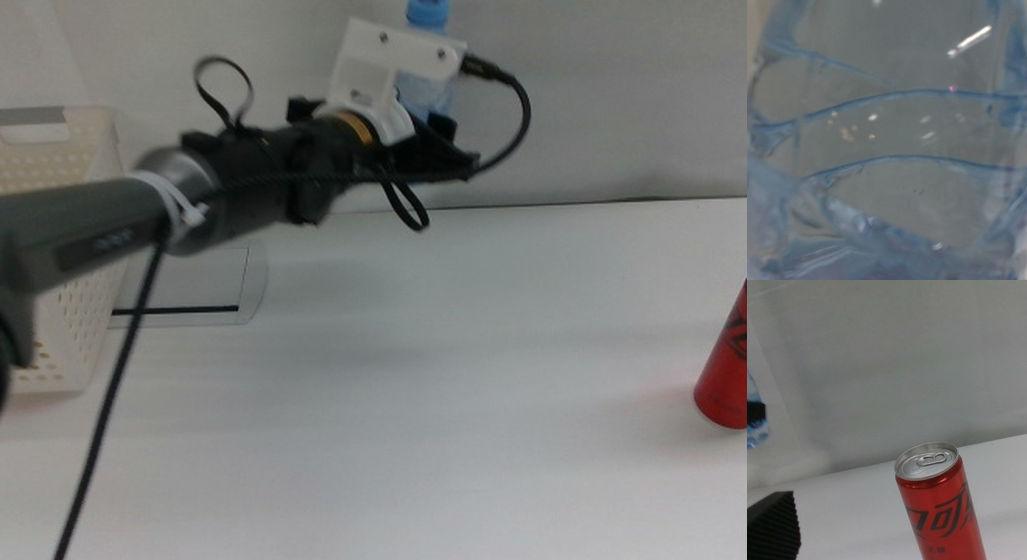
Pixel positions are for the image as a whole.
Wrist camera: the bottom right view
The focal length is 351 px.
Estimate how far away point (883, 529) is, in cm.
45.8
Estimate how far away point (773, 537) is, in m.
0.103
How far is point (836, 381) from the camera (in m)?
0.576
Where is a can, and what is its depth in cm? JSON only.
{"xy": [940, 506], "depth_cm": 26.2}
